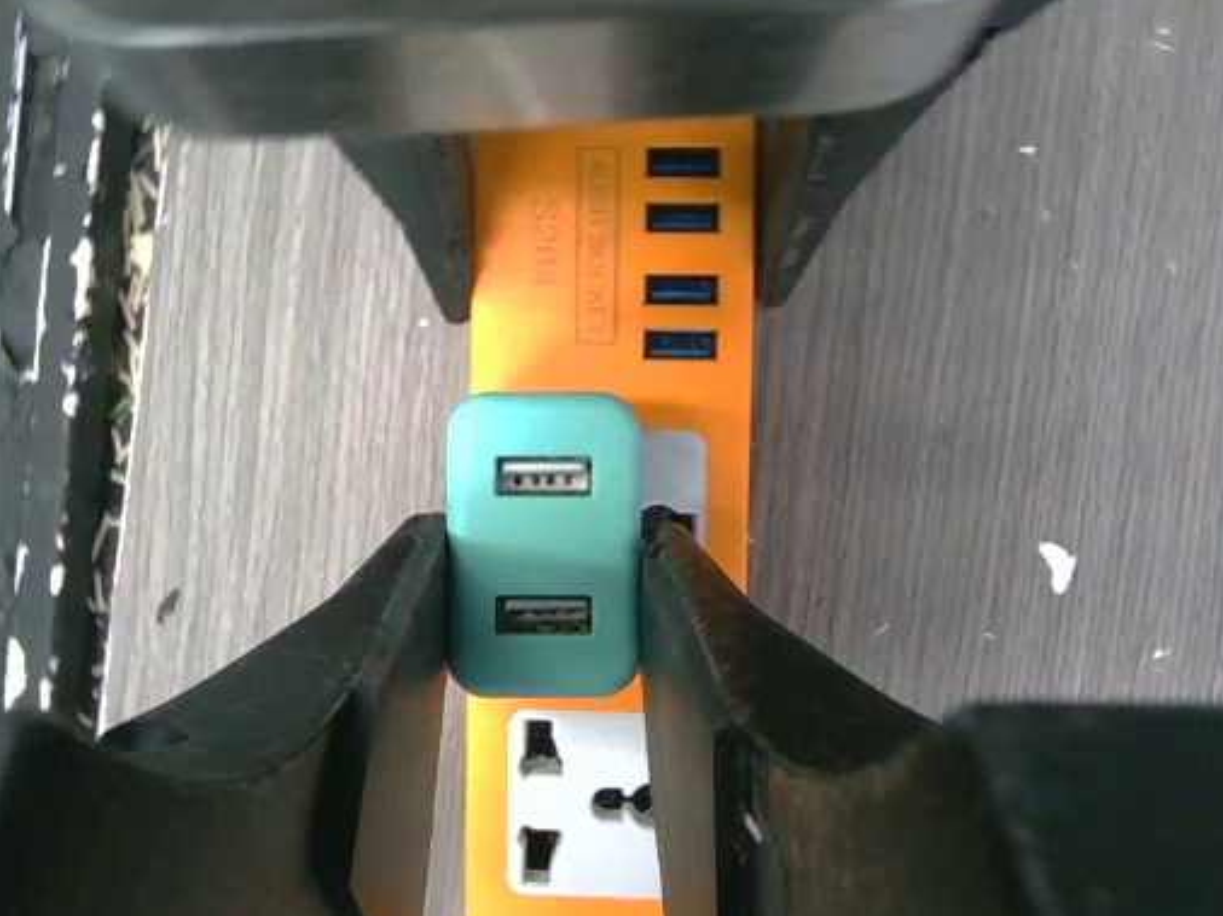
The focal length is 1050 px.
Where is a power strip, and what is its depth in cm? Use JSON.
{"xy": [615, 204], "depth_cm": 17.7}
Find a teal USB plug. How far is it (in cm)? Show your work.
Pixel: (542, 450)
Opposite edges: (545, 395), (545, 694)
Span in pixels = 694 - 395 = 299 px
True span: about 3.9 cm
Distance = focal length * true span / span in pixels = 1050 * 3.9 / 299 = 13.7 cm
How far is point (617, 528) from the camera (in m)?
0.135
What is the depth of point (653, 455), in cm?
17.7
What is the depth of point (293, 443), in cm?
21.4
